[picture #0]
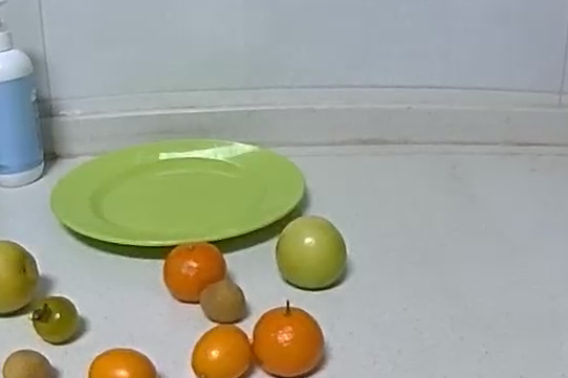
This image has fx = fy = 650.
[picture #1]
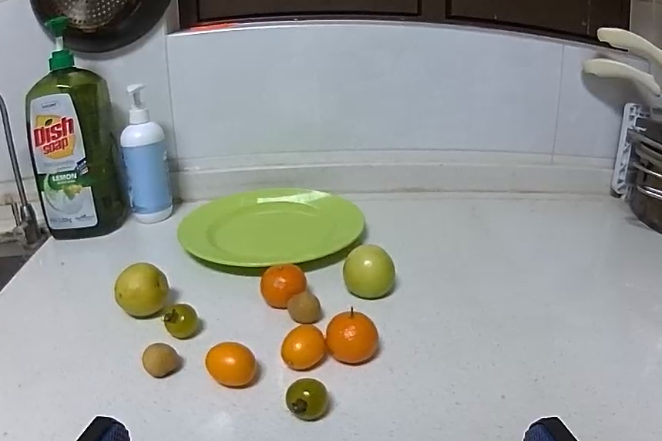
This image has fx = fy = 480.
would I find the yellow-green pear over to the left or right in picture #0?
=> left
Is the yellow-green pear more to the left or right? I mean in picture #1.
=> left
